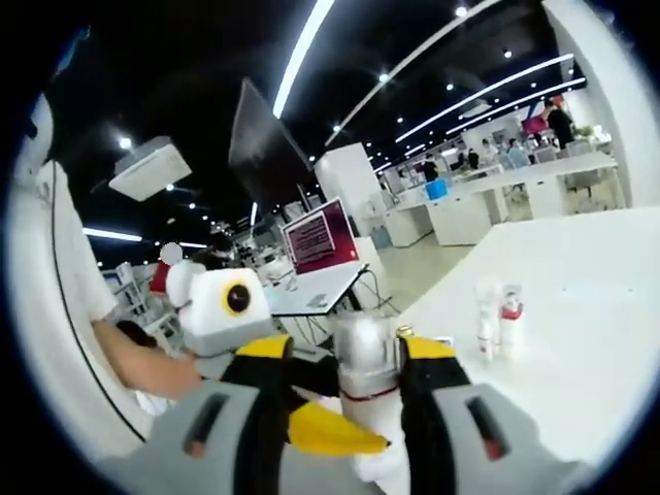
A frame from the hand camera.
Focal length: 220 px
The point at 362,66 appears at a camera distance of 2166 millimeters.
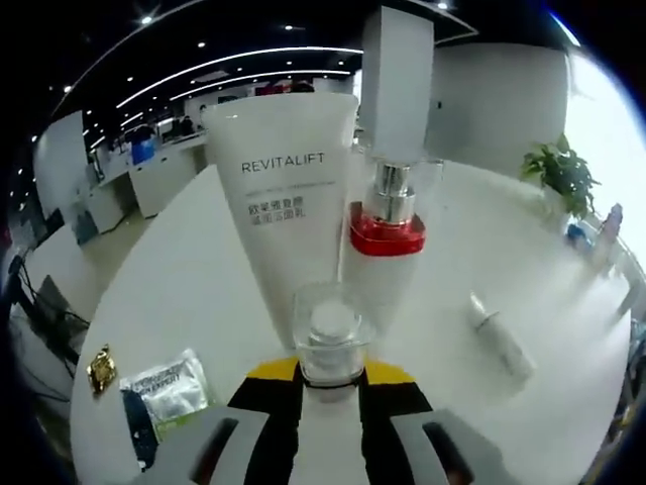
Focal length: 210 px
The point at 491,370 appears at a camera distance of 155 millimeters.
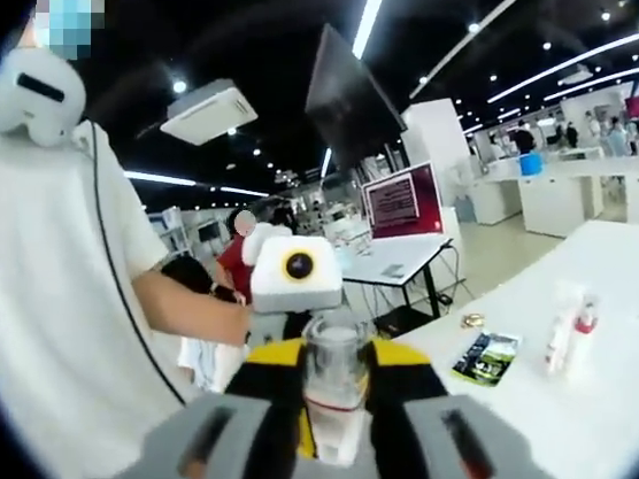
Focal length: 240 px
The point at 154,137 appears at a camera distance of 2674 millimeters.
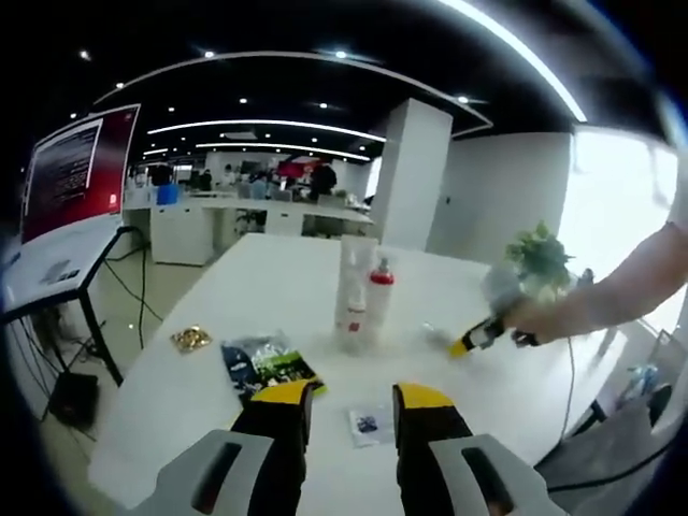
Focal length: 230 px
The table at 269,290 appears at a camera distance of 527 millimeters.
